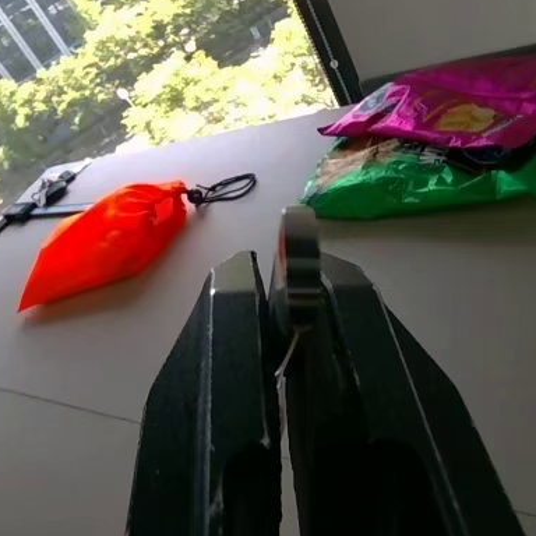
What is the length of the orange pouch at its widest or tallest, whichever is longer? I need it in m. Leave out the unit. 0.185
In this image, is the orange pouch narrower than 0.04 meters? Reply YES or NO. NO.
